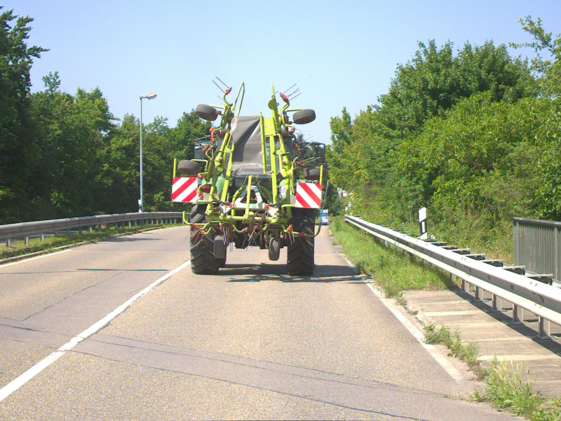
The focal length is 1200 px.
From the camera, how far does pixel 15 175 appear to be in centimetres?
5171

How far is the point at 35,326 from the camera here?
13525 millimetres

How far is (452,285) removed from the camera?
701 inches

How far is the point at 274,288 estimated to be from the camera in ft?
63.2

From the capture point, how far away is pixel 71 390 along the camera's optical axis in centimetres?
911

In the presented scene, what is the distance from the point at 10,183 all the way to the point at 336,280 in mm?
32469

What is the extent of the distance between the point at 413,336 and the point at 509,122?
19.9m

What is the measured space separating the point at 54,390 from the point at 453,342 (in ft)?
14.1

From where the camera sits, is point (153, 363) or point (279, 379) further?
point (153, 363)

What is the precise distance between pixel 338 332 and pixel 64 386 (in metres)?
4.58

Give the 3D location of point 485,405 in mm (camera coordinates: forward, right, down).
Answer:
(8658, 1476, 1397)

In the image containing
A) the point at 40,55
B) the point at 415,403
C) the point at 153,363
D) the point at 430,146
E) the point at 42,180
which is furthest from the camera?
the point at 42,180

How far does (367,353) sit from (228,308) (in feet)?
15.0

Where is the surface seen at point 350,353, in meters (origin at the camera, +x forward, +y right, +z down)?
(11.59, 0.68, 1.37)

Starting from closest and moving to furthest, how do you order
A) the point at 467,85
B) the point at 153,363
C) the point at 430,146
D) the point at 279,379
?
1. the point at 279,379
2. the point at 153,363
3. the point at 430,146
4. the point at 467,85

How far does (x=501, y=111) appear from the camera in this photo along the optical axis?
1340 inches

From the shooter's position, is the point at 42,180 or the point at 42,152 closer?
the point at 42,152

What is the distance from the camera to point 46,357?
11.0 metres

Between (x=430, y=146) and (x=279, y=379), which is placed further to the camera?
(x=430, y=146)

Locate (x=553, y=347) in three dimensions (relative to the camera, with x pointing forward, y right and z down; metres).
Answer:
(11.23, 2.56, 1.27)

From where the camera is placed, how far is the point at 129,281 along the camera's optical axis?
798 inches

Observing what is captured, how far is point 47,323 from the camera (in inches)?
547

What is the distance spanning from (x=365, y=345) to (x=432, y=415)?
154 inches
